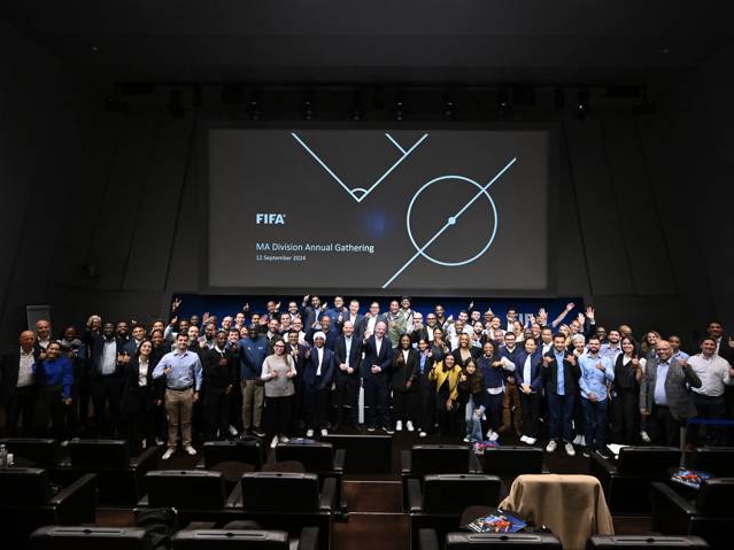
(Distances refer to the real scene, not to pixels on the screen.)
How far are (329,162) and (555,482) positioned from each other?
8.11 m

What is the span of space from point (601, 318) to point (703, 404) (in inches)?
184

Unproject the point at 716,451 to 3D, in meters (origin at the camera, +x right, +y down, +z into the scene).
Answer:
(3.00, 1.52, 4.72)

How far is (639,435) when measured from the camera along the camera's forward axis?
22.9 ft

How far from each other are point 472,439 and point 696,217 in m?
7.11

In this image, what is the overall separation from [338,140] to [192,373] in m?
5.65

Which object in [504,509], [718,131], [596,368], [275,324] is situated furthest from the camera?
[718,131]

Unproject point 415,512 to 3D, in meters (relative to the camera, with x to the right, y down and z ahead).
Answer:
(0.34, 1.69, 3.93)

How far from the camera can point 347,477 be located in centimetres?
592

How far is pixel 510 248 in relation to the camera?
34.5ft

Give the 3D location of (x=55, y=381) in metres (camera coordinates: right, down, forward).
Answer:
(-3.74, 1.28, 6.72)

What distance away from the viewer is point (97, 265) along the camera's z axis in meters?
11.2

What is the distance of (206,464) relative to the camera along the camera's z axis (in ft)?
16.4

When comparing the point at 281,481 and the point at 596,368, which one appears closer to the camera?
the point at 281,481

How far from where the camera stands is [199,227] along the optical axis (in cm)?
1057

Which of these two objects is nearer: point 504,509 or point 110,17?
point 504,509

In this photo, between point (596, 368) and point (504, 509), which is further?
point (596, 368)

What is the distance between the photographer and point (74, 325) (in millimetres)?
10983

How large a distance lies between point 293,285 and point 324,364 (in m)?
3.33

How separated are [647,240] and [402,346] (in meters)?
6.49

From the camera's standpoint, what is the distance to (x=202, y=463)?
16.8 feet

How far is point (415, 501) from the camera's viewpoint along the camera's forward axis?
408 cm

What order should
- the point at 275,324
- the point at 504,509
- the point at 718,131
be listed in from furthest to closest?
1. the point at 718,131
2. the point at 275,324
3. the point at 504,509
